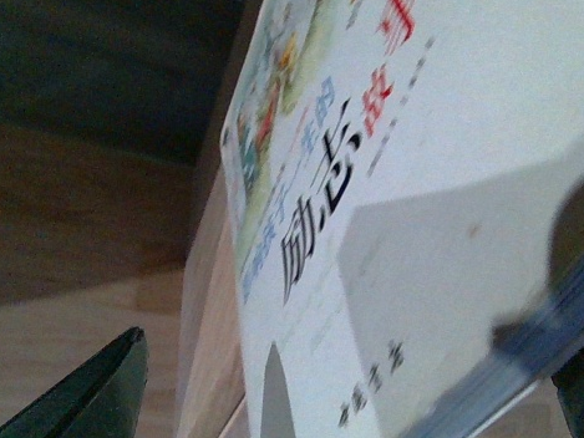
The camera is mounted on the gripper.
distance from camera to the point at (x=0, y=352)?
roughly 31.0 centimeters
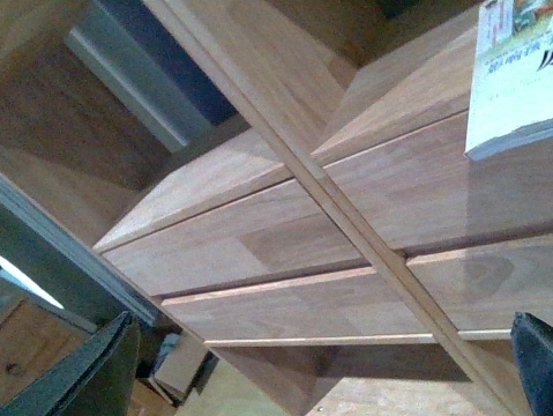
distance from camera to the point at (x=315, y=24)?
roughly 52.1 centimeters
